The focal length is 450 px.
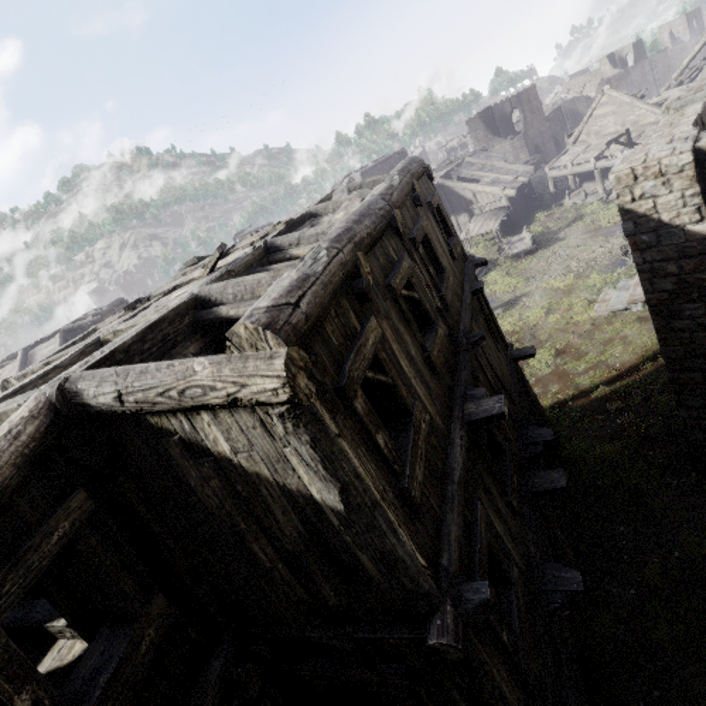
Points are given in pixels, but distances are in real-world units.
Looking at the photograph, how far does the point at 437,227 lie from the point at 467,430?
201 inches

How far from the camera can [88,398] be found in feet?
12.8

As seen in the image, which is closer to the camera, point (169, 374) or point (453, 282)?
point (169, 374)

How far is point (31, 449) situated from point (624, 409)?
51.1 ft

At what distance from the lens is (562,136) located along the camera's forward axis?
57.2 m

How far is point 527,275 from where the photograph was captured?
26766mm

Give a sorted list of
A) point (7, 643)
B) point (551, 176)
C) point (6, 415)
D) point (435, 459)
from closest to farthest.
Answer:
point (7, 643) → point (6, 415) → point (435, 459) → point (551, 176)

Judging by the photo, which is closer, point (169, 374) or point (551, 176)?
point (169, 374)

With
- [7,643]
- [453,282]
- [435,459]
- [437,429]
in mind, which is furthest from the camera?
[453,282]

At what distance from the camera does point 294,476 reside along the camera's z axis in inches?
143

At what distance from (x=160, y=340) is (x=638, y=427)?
13633 mm

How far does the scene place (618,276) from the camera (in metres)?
21.5

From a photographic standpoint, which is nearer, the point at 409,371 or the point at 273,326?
the point at 273,326

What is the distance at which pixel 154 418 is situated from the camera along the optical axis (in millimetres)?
3906

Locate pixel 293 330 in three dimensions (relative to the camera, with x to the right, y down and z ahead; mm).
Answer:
(-460, -175, 3429)

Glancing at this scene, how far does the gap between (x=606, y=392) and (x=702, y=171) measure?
9.13 metres

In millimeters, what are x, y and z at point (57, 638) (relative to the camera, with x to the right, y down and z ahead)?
(-4006, 3853, 6118)

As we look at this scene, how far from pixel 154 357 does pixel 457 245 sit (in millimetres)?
7712

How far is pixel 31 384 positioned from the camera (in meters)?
5.71

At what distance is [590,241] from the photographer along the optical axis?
2675 centimetres

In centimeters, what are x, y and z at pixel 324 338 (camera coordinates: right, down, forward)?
(-26, -13, 398)

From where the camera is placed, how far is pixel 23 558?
3388 mm

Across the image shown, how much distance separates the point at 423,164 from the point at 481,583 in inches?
348
